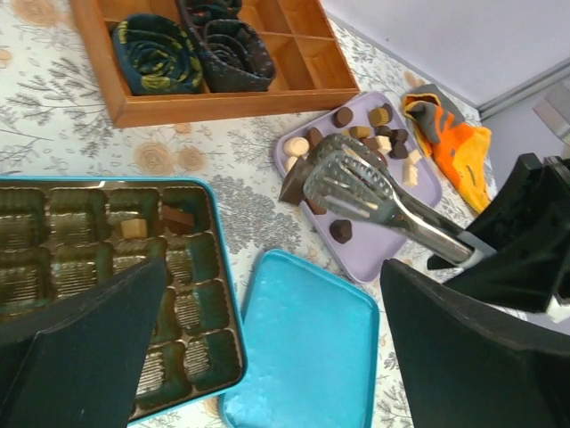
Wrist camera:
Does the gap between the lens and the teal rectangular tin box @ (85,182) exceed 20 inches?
No.
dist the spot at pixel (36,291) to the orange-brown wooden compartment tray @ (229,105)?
10.2 inches.
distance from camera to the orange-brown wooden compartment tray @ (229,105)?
16.7 inches.
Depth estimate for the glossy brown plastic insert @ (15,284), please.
11.0 inches.
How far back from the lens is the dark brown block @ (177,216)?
14.0 inches.
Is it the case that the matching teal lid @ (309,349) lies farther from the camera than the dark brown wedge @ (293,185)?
Yes.
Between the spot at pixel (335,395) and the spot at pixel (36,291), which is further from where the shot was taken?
The spot at pixel (335,395).
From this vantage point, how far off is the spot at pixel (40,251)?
10.6 inches.
